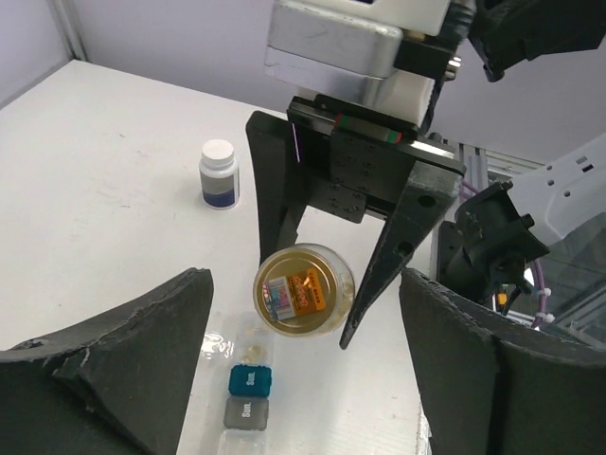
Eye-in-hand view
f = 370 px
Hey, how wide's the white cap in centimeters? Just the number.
3.7
